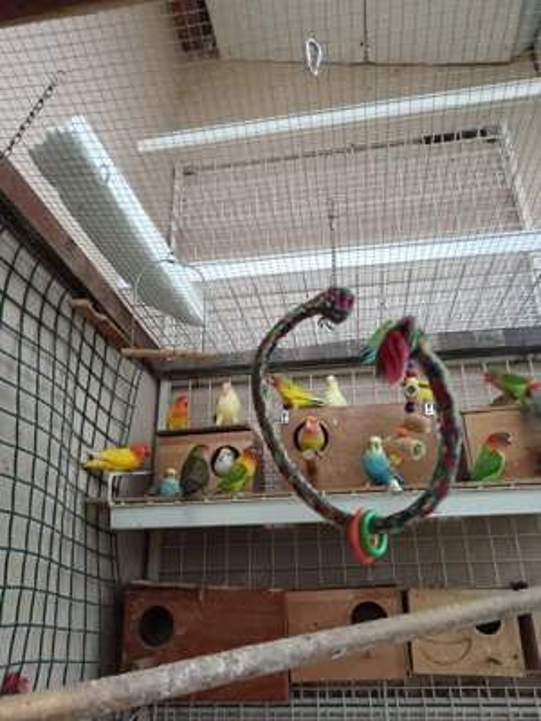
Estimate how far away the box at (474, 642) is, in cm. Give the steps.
Edge pixels: (410, 643), (521, 643)
True size ≈ 20.9 cm
Size in the image = 521 − 410 = 111 px
Focal length ≈ 560 px
Distance from the camera = focal length × true size / size in the image = 560 × 20.9 / 111 = 105.4 cm
